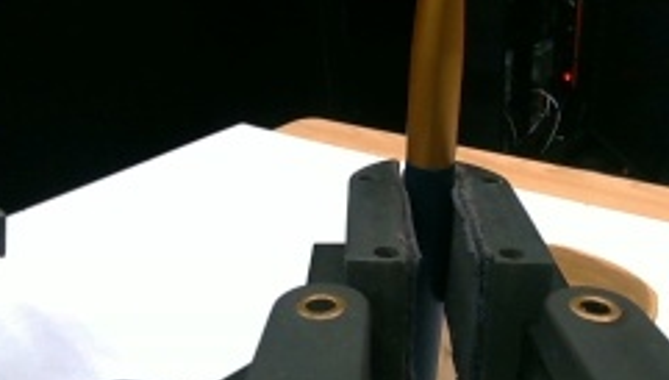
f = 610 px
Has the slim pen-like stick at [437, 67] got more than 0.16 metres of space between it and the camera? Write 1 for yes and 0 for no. 0
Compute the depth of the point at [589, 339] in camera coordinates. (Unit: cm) Somewhere near 6.4 centimetres.
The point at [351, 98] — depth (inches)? Roughly 64.8 inches.
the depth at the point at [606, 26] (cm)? Roughly 171.6 centimetres from the viewpoint.
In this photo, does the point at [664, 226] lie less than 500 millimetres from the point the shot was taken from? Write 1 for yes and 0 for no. 1
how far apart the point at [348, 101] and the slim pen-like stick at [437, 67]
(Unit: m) About 1.559 metres, straight-line.
